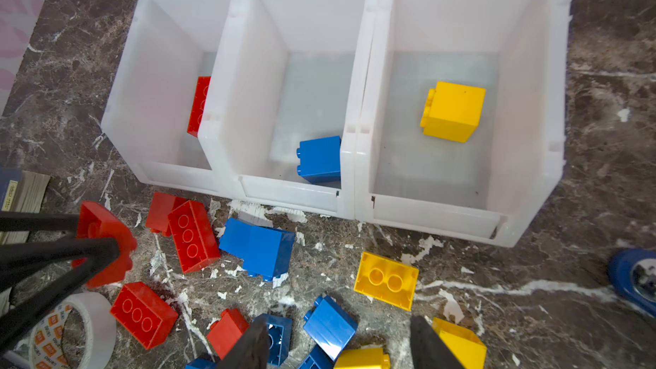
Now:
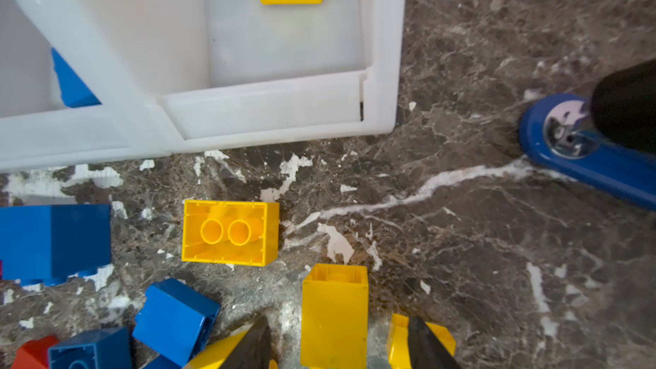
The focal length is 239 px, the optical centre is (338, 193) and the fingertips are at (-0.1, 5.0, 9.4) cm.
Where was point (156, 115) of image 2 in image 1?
[368, 204]
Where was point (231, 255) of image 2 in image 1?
[387, 296]
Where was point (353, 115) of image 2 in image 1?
[487, 234]
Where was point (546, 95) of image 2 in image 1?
[635, 247]
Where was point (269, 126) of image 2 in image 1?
[429, 225]
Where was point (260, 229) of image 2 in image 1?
[410, 285]
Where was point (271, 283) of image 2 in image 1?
[397, 320]
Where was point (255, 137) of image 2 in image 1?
[416, 228]
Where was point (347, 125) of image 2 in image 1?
[481, 238]
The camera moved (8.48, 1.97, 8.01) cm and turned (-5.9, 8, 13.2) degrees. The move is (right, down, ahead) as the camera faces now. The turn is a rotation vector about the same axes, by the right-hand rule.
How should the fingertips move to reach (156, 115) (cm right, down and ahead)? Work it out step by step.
Same point in image 1: (368, 204)
Lens distortion: small
With the camera's turn undone = (368, 204) rotated by (5.9, -8, -13.2) degrees = (334, 176)
Parallax in x = 334 - 156 = 178 px
Pixels from centre = 334 - 338 = -4 px
Depth = (focal length * move right - pixels from centre * move ahead) / parallax = (239 * 8.48 - (-4) * 8.01) / 178 = (2026.72 - (-32.04)) / 178 = 2058.76 / 178 = 11.6 cm
Right of the camera ~ -8.8 cm
Down from the camera ~ -3.6 cm
Offset = (right, down, depth) - fingertips = (-8.8, -3.6, 11.6) - (-0.1, 5.0, 9.4) = (-8.7, -8.6, 2.2) cm
Would the fingertips close on that exact spot? no
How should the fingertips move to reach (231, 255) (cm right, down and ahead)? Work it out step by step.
Same point in image 1: (387, 296)
Lens distortion: small
With the camera's turn undone = (387, 296) rotated by (5.9, -8, -13.2) degrees = (370, 257)
Parallax in x = 370 - 231 = 139 px
Pixels from centre = 370 - 338 = 32 px
Depth = (focal length * move right - pixels from centre * move ahead) / parallax = (239 * 8.48 - 32 * 8.01) / 139 = (2026.72 - 256.32) / 139 = 1770.4 / 139 = 12.7 cm
Right of the camera ~ -5.7 cm
Down from the camera ~ 3.1 cm
Offset = (right, down, depth) - fingertips = (-5.7, 3.1, 12.7) - (-0.1, 5.0, 9.4) = (-5.6, -1.9, 3.3) cm
Would the fingertips close on that exact spot? no
